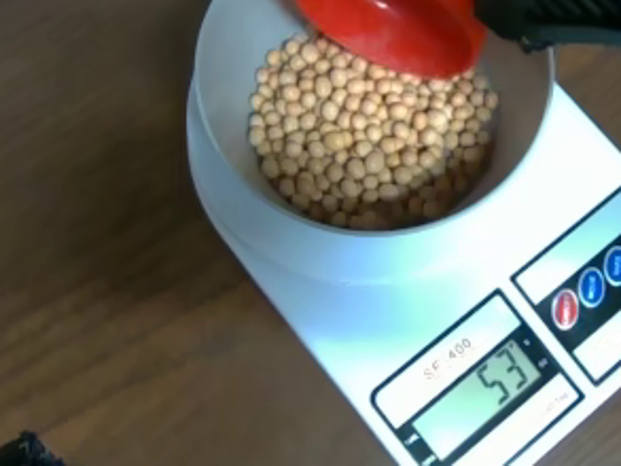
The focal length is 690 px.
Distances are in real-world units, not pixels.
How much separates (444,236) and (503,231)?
0.165 ft

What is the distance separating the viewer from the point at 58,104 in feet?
1.075

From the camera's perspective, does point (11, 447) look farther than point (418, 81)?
No

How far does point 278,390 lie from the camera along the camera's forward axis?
0.286 m

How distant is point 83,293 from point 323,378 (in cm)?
10.7

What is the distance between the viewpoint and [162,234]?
1.009 feet

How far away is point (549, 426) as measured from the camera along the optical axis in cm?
25.8

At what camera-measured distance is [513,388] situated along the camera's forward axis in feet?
0.856

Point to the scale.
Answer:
(562, 140)

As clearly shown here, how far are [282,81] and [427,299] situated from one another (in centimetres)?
10.0

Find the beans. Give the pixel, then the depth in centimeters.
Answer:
(371,132), 25.2 centimeters

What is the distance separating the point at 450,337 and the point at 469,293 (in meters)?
0.019

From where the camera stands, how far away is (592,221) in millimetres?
272

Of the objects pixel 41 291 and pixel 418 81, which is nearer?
pixel 418 81

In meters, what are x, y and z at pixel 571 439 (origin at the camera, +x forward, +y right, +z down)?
(0.270, 0.107, 0.085)

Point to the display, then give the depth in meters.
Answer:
[480,384], 0.262 meters

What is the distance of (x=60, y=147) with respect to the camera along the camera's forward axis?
32.2 cm

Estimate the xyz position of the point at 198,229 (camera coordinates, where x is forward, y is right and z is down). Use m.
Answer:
(0.307, -0.047, -0.001)

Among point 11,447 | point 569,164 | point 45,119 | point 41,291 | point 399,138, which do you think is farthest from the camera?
point 45,119

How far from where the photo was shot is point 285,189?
9.99 inches
